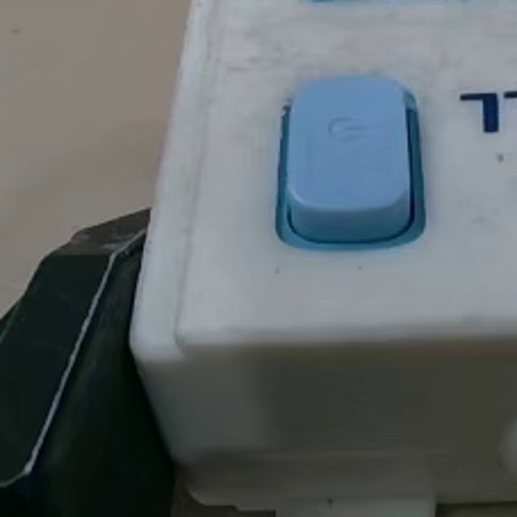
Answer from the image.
Choose which is wider in reality, the power strip or the switch. Return JSON.

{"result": "power strip"}

If the switch located at (347,151) had to go to where the power strip located at (468,242) is, what would the move be in the camera's left/right, up/down and forward/back directions? I need it in inches. Count right and up and forward as positive. Return JSON.

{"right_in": 0.4, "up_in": -0.3, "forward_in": -0.1}

